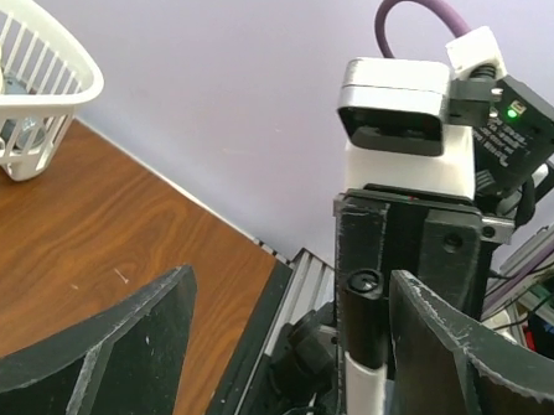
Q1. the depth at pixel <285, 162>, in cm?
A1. 81.9 centimetres from the camera.

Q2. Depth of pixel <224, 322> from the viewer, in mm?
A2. 671 millimetres from the camera.

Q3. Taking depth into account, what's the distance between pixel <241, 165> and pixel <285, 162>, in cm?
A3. Best guess: 8.1 centimetres.

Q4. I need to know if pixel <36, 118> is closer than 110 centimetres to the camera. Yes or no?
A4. Yes

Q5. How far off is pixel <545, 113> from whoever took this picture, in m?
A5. The camera is 0.238 metres from pixel <545, 113>.

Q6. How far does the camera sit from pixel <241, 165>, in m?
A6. Roughly 0.845 metres from the viewpoint.

